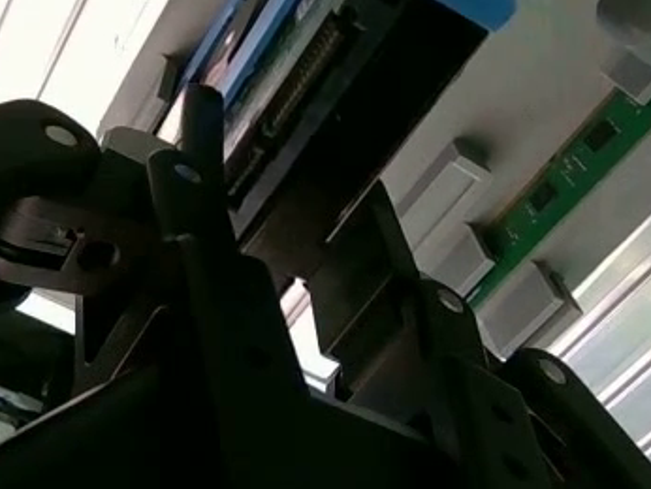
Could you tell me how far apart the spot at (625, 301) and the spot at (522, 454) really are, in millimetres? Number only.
280
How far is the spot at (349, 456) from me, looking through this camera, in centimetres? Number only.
8.1
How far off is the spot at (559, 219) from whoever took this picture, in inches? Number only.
11.1
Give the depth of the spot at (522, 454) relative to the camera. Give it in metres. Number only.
0.092
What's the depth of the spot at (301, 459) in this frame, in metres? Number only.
0.074
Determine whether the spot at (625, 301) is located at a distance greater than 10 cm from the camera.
yes
